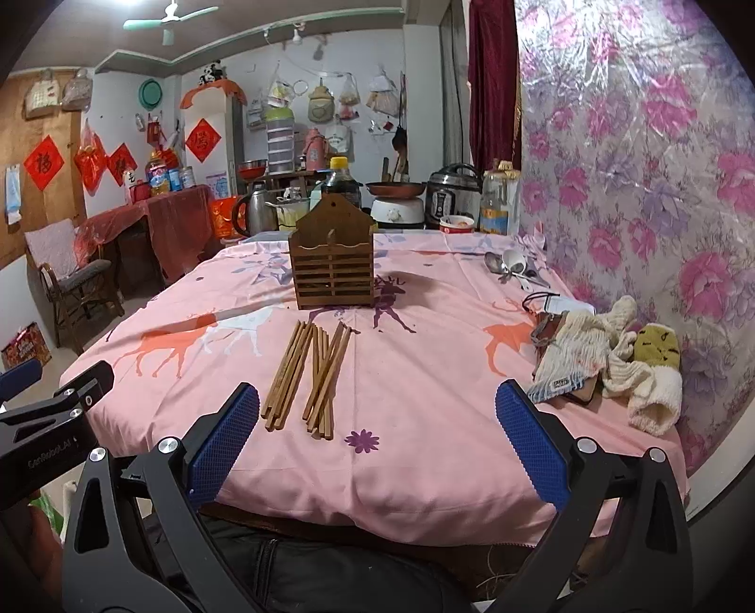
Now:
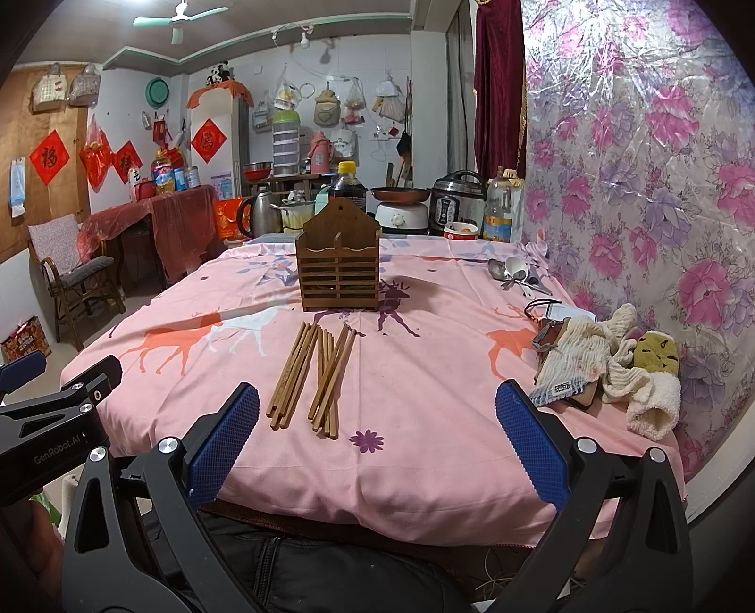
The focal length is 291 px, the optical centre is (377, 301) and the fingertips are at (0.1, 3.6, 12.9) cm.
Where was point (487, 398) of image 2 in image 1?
[485, 395]
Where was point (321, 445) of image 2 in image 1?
[316, 446]
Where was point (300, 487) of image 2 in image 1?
[295, 489]
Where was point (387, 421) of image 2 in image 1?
[383, 420]
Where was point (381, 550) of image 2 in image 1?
[380, 551]
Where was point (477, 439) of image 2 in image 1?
[475, 437]
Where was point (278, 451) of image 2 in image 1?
[273, 453]
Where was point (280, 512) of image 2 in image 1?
[275, 515]
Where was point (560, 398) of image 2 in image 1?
[559, 394]
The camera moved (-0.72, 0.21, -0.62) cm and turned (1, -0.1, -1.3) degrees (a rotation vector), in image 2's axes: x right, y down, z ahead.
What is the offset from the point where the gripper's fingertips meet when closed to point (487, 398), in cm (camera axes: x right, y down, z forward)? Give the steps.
Match in image 1: (485, 395)
Lens distortion: small
Without the rotation = (485, 395) rotated by (-1, 0.1, 1.3) degrees = (484, 403)
Shift in y = 403 − 398 = 5 px, too small to triangulate
Estimated depth ≈ 31.9 cm
Right of the camera ≈ 13.2 cm
Down from the camera ≈ 11.8 cm
From the fingertips = (right, down, depth) − fingertips = (13.2, 11.8, 31.9) − (0.1, 3.6, 12.9) = (13.1, 8.2, 19.0) cm
Would the fingertips close on that exact spot? no
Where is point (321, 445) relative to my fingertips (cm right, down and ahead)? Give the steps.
Match in image 1: (316, 446)
Lens distortion: too large to triangulate
Estimated depth ≈ 26.3 cm
Right of the camera ≈ -5.7 cm
Down from the camera ≈ 14.5 cm
From the fingertips = (right, down, depth) − fingertips = (-5.7, 14.5, 26.3) − (0.1, 3.6, 12.9) = (-5.8, 10.9, 13.4) cm
Would the fingertips close on that exact spot? no
